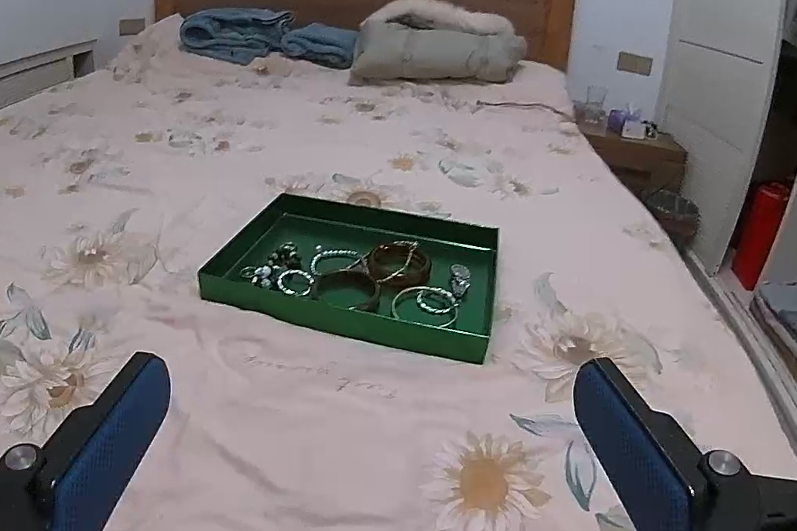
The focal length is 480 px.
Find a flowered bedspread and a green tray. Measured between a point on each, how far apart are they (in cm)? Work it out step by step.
Flowered bedspread: pixel (337, 515), depth ≈ 27.7 cm
Green tray: pixel (307, 222), depth ≈ 64.8 cm
Gap across the image ≈ 20.5 cm
Depth gap = 64.8 - 27.7 = 37.1 cm
Straight-line distance = sqrt(gap across the image^2 + depth gap^2) = sqrt(20.5^2 + 37.1^2) = 42.4 cm
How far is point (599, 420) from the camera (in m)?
0.092
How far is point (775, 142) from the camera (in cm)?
108.6
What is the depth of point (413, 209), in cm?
69.8
